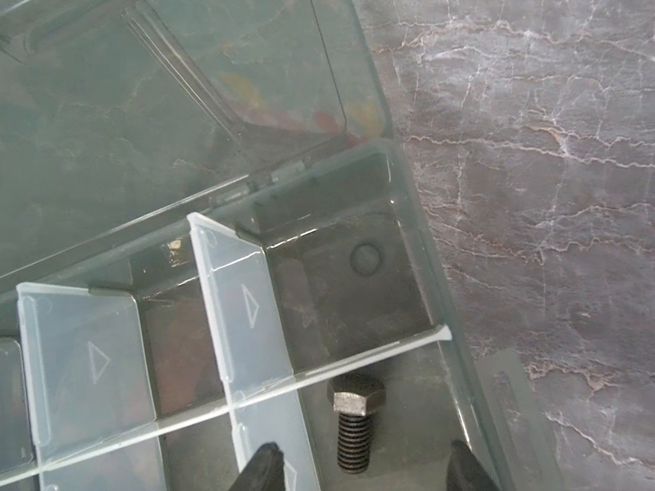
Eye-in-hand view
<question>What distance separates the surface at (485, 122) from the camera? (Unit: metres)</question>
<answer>about 0.169 metres</answer>
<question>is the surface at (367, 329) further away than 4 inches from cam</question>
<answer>yes</answer>
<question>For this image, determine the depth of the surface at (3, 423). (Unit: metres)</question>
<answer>about 0.194 metres</answer>
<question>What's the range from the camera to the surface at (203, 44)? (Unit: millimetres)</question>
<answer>about 222 millimetres</answer>
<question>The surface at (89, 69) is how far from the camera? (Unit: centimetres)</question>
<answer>about 24.3 centimetres</answer>
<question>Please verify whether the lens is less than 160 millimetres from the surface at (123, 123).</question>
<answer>no</answer>
